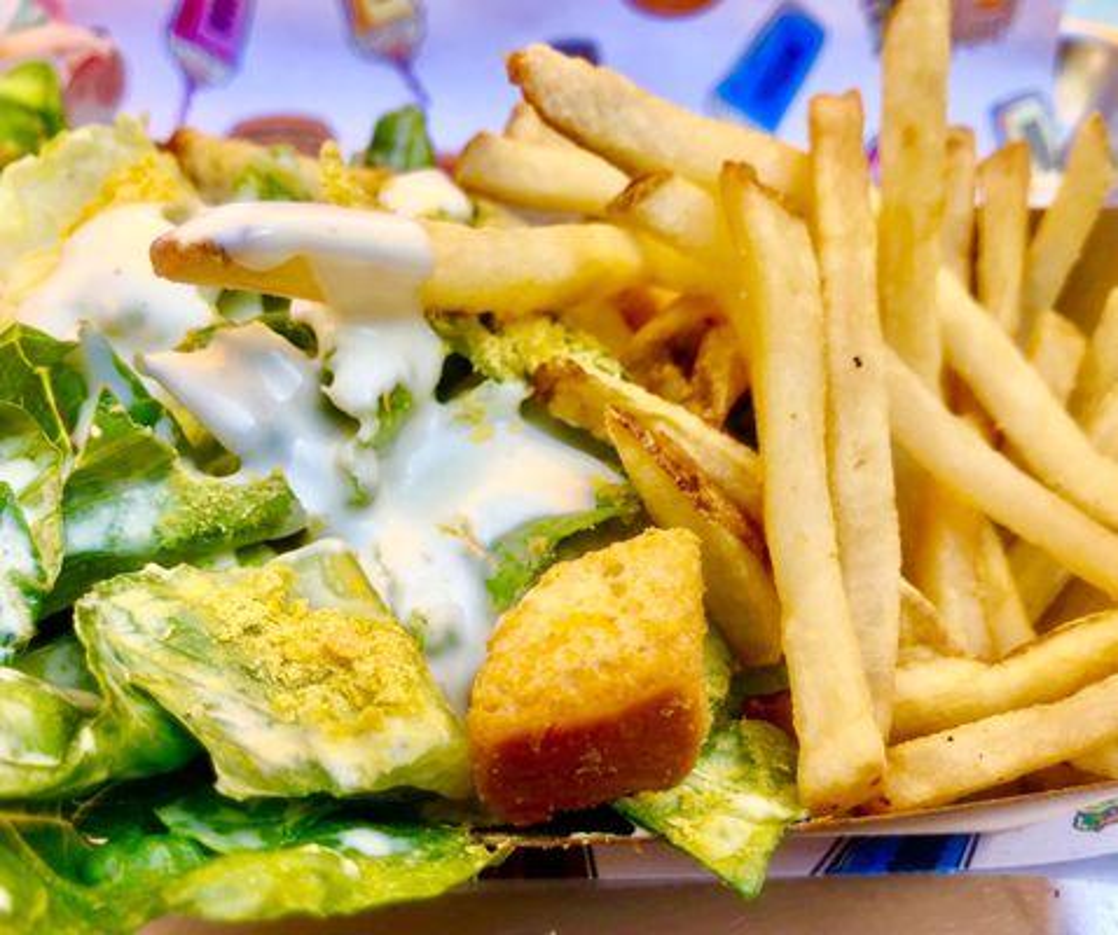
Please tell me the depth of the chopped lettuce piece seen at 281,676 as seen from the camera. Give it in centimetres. 20.7 centimetres.
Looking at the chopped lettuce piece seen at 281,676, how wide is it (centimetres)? 2.5 centimetres.
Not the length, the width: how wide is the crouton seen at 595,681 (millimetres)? 22 millimetres.
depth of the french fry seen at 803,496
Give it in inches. 8.4 inches.
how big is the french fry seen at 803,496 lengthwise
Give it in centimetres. 6.4 centimetres.
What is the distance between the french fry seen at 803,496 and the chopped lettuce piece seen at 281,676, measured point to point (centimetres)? 5.4 centimetres.
